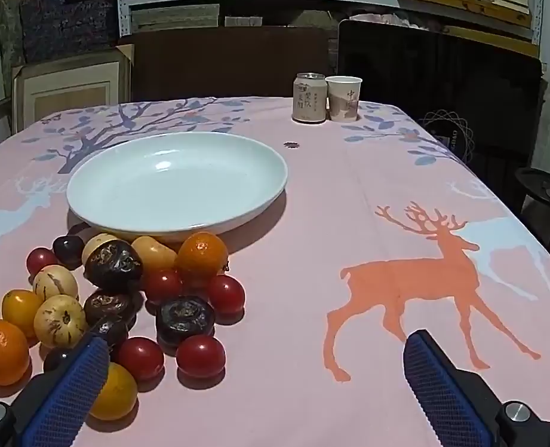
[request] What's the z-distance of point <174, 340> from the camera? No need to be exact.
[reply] Approx. 24 centimetres.
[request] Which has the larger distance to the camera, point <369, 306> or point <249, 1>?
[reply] Point <249, 1>.
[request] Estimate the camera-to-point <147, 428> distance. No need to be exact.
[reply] Approx. 19 centimetres.
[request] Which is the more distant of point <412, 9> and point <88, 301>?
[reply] Point <412, 9>.
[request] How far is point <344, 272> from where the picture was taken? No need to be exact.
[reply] Approx. 32 centimetres.
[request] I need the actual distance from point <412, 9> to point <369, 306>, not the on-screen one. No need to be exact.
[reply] Approx. 152 centimetres.
